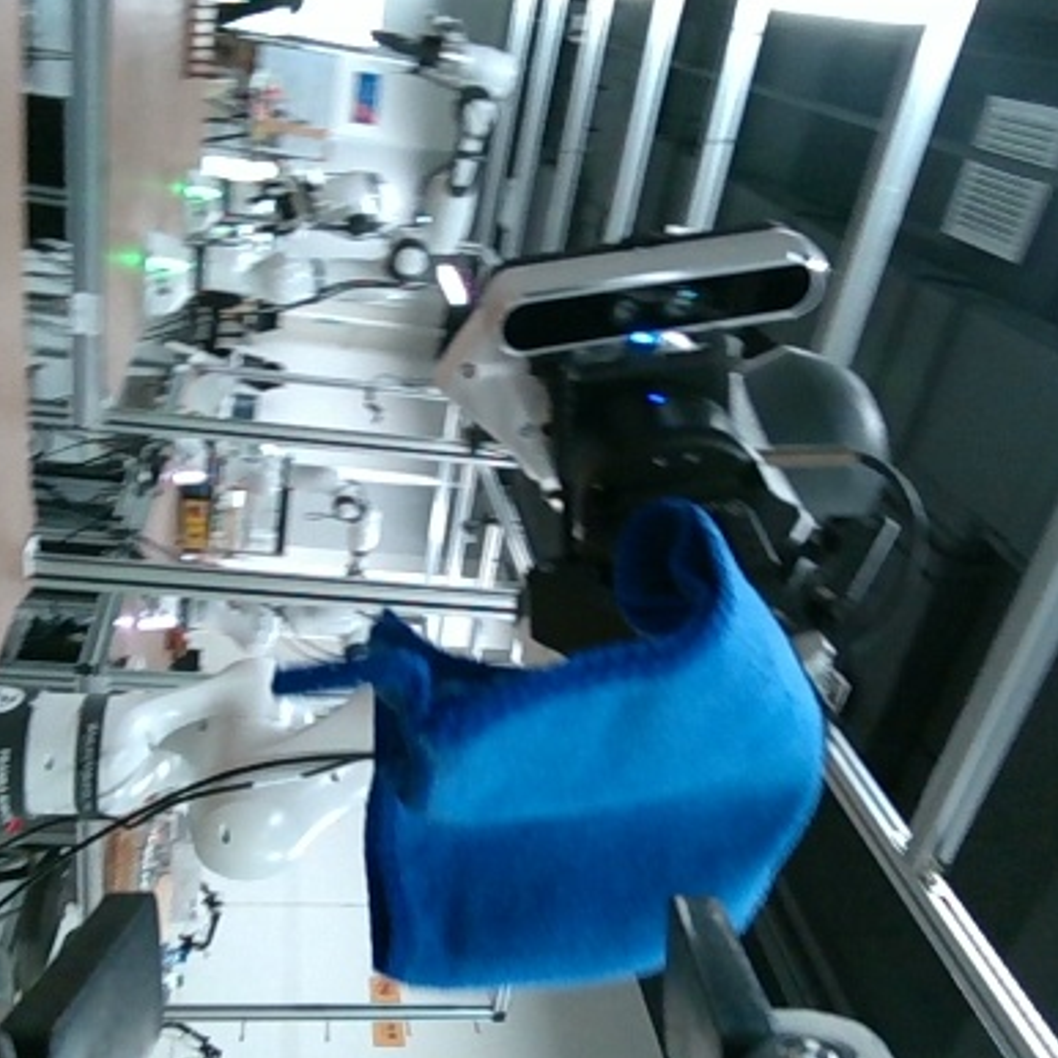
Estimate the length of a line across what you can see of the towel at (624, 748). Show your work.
Physical span ~ 11.3 cm
Edges: (365, 856), (803, 675)
Span in the image = sqrt((803 - 365)**2 + (856 - 675)**2) = 474 px
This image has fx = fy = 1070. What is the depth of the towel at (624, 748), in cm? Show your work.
Depth = focal length * physical span / span in the image = 1070 * 11.3 / 474 = 25.5 cm
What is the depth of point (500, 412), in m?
0.407
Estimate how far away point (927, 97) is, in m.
1.565
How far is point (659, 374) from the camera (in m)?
0.381
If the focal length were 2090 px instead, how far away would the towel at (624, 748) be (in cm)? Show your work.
Depth = focal length * physical span / span in the image = 2090 * 11.3 / 474 = 49.8 cm
